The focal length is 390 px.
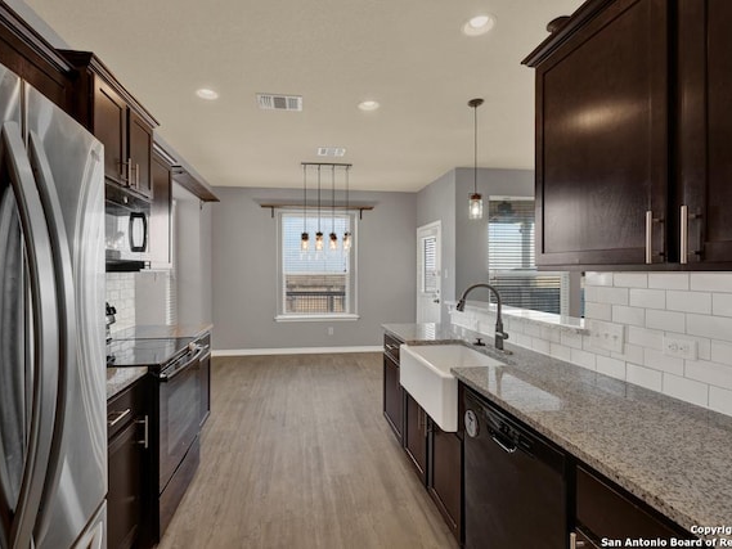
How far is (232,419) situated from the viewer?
3737 mm

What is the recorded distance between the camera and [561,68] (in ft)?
5.26

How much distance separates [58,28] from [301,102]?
5.08ft

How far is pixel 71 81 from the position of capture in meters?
1.82

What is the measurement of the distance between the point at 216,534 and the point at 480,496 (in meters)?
1.49

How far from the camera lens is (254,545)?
6.79ft

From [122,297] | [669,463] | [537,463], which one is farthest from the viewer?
[122,297]

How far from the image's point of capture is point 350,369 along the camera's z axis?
5561 mm

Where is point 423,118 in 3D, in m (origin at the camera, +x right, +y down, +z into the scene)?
(0.53, -1.42, 3.53)

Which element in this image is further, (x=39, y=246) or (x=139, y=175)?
(x=139, y=175)

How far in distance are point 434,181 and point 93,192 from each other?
5441mm

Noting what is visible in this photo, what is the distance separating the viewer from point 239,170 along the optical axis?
17.6ft

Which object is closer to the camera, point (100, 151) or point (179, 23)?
point (100, 151)

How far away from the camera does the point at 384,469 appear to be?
112 inches

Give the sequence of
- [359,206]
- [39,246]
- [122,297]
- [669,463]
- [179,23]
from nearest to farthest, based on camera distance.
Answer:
[39,246], [669,463], [179,23], [122,297], [359,206]

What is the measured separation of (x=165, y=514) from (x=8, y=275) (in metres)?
1.99

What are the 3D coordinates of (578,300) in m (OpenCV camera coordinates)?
(2.91, 0.35, 5.32)

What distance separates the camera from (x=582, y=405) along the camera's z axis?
1.43 metres

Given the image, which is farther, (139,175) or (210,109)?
(210,109)

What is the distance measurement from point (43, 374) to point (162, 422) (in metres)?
1.51

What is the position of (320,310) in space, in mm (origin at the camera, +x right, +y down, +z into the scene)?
(-788, 628, 6746)

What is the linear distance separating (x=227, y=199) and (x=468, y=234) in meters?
3.89

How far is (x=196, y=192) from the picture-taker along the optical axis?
17.4ft
